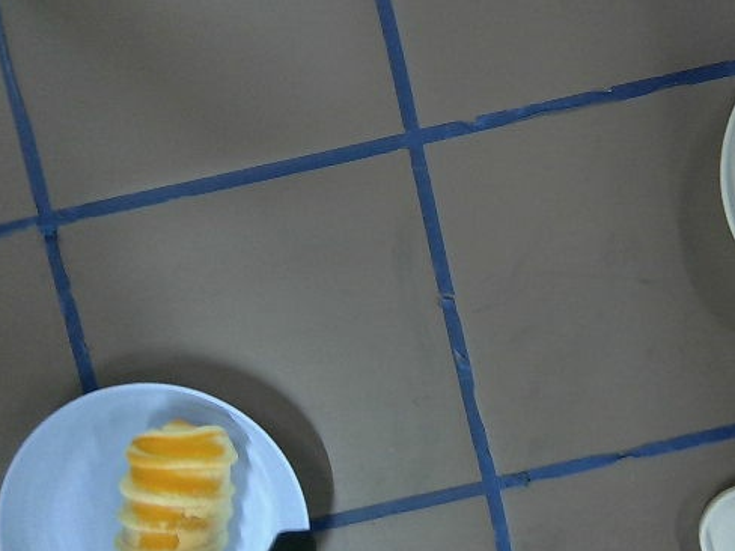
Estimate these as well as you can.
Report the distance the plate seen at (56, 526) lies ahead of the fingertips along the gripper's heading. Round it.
Approximately 11 in.
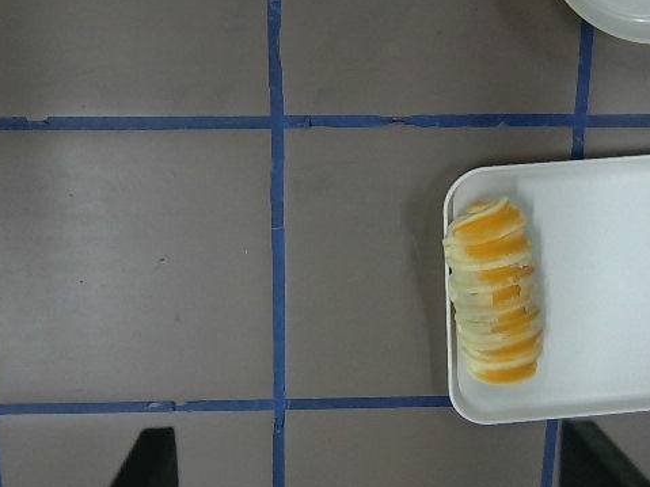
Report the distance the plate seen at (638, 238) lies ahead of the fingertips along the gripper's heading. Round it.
Approximately 14 in.
